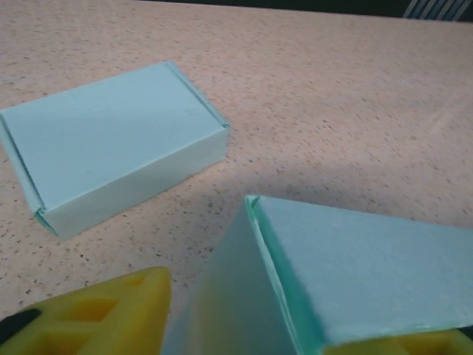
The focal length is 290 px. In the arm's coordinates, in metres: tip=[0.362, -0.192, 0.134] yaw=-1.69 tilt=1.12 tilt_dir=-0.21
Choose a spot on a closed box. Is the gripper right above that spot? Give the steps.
Closed box: pixel (111, 148)
Where the gripper would land: (207, 335)
Gap right in the picture ≈ -0.083 m
Gap up in the picture ≈ 0.114 m
Picture right, in the arm's axes = (cos(yaw), sin(yaw)) = (cos(-1.69), sin(-1.69)) = (-0.119, -0.993)
Picture up, in the arm's axes = (-sin(yaw), cos(yaw)) = (0.993, -0.119)
Move = gap right × picture right + gap up × picture up = -0.083 × (-0.119, -0.993) + 0.114 × (0.993, -0.119) = (0.123, 0.069) m
Goal = tip + move = (0.362, -0.192) + (0.123, 0.069) = (0.485, -0.123) m
Distance to move = √(0.123² + 0.069²) = 0.141 m
Lined up (within 0.02 m)? 0.141 ≥ 0.02, so no
